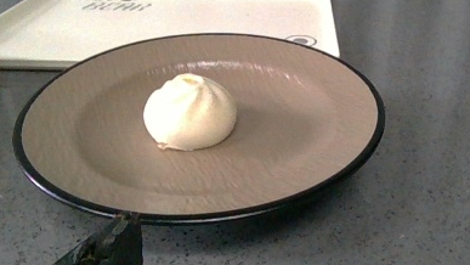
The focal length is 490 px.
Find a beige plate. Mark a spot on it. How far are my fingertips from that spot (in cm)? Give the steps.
Where the fingertips would meet: pixel (326, 227), depth ≈ 10.0 cm
Beige plate: pixel (310, 122), depth ≈ 32.4 cm
Forward = object depth - fingertip depth = 32.4 - 10.0 = 22.4 cm
Right of the fingertips ≈ 0.7 cm
Down from the fingertips ≈ -2.0 cm
Straight-line distance = √(forward² + right² + down²) = √(22.4² + 0.7² + (-2.0)²) = 22.5 cm
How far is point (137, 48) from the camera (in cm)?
36.9
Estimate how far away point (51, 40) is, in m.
0.514
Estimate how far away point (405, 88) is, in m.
0.436
